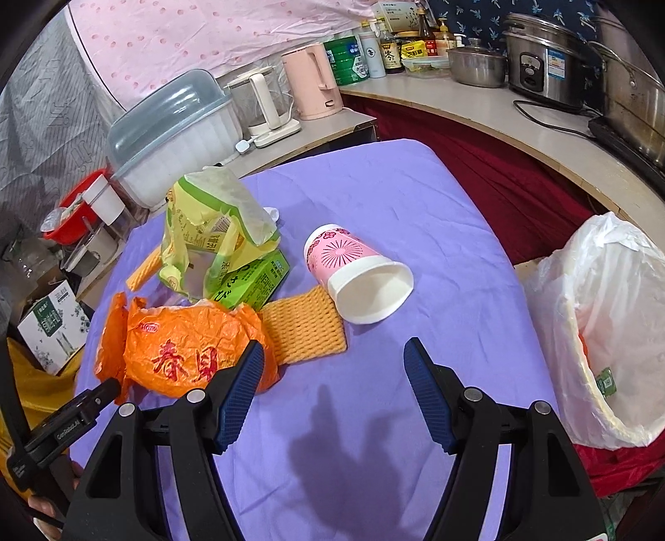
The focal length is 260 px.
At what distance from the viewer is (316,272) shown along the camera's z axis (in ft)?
0.701

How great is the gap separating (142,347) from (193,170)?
594 mm

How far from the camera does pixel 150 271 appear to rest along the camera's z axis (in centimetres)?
26.9

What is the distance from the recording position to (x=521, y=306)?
0.633 feet

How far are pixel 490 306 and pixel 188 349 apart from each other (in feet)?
0.845

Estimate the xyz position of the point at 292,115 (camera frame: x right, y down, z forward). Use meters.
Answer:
(-0.129, -0.506, 0.674)

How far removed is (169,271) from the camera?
0.230 meters

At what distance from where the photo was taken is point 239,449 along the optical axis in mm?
173

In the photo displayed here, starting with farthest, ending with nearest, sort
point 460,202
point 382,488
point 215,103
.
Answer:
point 215,103
point 460,202
point 382,488

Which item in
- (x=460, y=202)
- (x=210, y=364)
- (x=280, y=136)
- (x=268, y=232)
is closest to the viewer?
(x=210, y=364)

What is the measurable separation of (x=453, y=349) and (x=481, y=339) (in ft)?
0.087

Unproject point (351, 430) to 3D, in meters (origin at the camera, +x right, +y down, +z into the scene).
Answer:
(0.013, 0.114, 0.170)

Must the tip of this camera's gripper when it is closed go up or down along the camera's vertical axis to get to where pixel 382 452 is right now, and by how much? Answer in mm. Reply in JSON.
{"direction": "down", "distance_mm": 89}

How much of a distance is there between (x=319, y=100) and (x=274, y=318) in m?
0.692

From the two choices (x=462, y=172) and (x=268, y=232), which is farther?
(x=462, y=172)

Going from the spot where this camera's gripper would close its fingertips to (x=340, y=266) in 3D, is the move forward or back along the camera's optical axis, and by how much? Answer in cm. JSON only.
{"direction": "forward", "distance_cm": 5.7}

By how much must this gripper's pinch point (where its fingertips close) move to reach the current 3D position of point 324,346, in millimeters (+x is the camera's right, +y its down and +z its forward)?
(-9, 19, 79)

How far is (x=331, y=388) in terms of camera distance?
19.5 centimetres

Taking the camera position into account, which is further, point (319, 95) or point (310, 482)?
point (319, 95)

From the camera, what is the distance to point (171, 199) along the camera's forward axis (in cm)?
16.6

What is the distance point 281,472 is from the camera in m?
0.157

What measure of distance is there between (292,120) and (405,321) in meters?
0.686

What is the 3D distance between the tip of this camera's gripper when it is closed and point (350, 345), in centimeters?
8.8

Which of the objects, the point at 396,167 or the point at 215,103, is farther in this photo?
the point at 215,103

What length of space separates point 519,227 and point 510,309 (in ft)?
1.355

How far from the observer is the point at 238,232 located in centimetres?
19.4

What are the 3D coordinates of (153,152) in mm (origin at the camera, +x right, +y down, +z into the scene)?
(-464, -325, 478)
